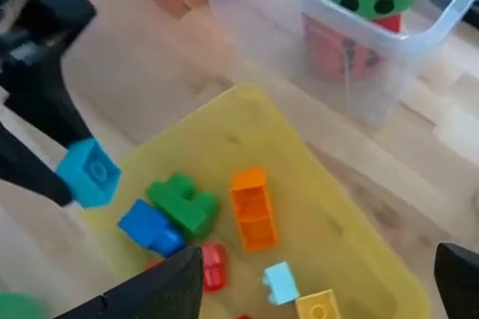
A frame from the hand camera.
If I exchange the positions of the orange block at pixel (248, 193) and the blue block at pixel (88, 171), which way does the orange block at pixel (248, 193) travel in this photo, right or left? left
To carry the orange block at pixel (248, 193) over to the blue block at pixel (88, 171), should the arm head toward the right side of the frame? no
